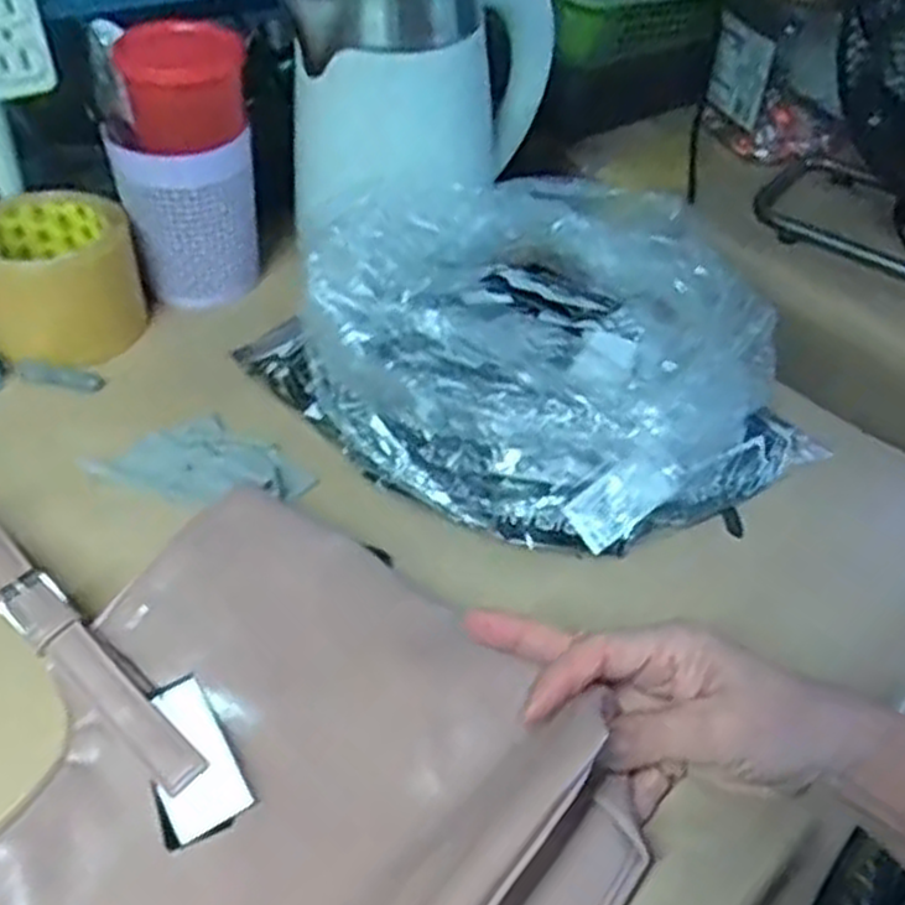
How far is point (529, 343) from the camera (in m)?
0.52
